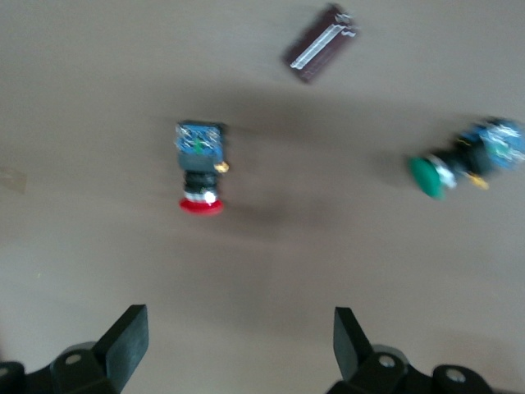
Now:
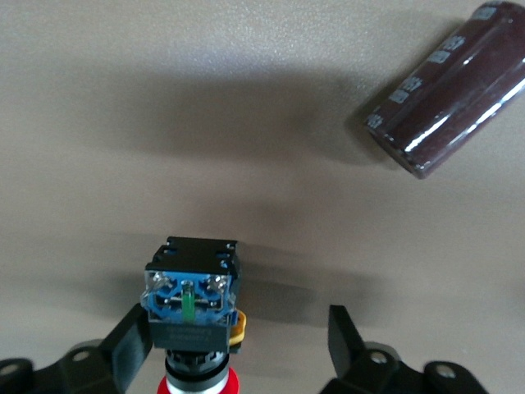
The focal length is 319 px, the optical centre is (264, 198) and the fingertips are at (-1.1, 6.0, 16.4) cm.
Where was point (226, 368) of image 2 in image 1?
[215, 188]
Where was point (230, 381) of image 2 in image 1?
[217, 202]
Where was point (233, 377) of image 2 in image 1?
[219, 201]
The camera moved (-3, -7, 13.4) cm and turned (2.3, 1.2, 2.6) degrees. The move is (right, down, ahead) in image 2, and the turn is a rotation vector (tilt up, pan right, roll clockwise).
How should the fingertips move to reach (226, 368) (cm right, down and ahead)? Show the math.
In image 1: (215, 188)
Lens distortion: small
With the camera's turn undone = (215, 188) rotated by (-2.3, -1.2, -2.6) degrees = (208, 203)
Shift in y = 203 − 368 = -165 px
Pixels from centre = 203 − 198 = 5 px
Depth = (focal length × move down − pixels from centre × move ahead) ÷ shift = (319 × (-7) − 5 × 13.4) ÷ (-165) = (-2233 − 67) ÷ (-165) = -2300 ÷ (-165) = 13.9 cm
Right of the camera = (x − centre x) × depth ÷ focal length = (226 − 264) × 13.9 ÷ 319 = -1.7 cm
Down from the camera = (y − centre y) × depth ÷ focal length = (368 − 198) × 13.9 ÷ 319 = 7.4 cm
Offset = (right, down, depth) − fingertips = (-1.7, 7.4, 13.9) − (-1.1, 6.0, 16.4) = (-0.6, 1.4, -2.5) cm
If I closed now, would that point be between the fingertips? maybe
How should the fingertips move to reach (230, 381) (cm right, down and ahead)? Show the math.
In image 1: (217, 202)
Lens distortion: small
With the camera's turn undone = (217, 202) rotated by (-2.3, -1.2, -2.6) degrees = (211, 217)
Shift in y = 217 − 381 = -164 px
Pixels from centre = 217 − 198 = 19 px
Depth = (focal length × move down − pixels from centre × move ahead) ÷ shift = (319 × (-7) − 19 × 13.4) ÷ (-164) = (-2233 − 254.6) ÷ (-164) = -2487.6 ÷ (-164) = 15.2 cm
Right of the camera = (x − centre x) × depth ÷ focal length = (230 − 264) × 15.2 ÷ 319 = -1.6 cm
Down from the camera = (y − centre y) × depth ÷ focal length = (381 − 198) × 15.2 ÷ 319 = 8.7 cm
Offset = (right, down, depth) − fingertips = (-1.6, 8.7, 15.2) − (-1.1, 6.0, 16.4) = (-0.5, 2.7, -1.2) cm
If I closed now, would that point be between the fingertips? no
